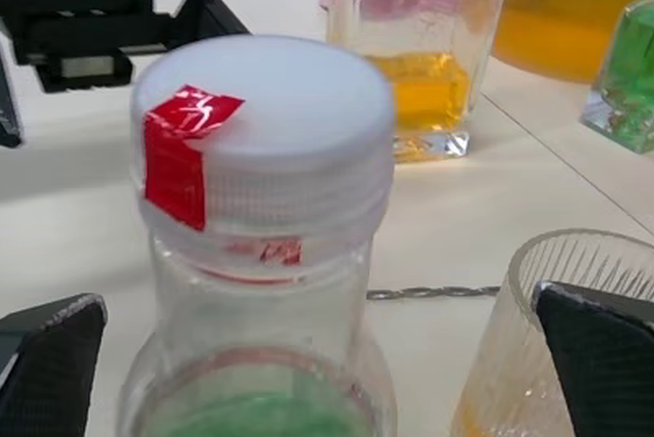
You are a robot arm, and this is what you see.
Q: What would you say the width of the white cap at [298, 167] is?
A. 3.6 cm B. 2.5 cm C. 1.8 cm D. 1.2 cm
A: A. 3.6 cm
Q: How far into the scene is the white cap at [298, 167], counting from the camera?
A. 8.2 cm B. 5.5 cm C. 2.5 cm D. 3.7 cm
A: A. 8.2 cm
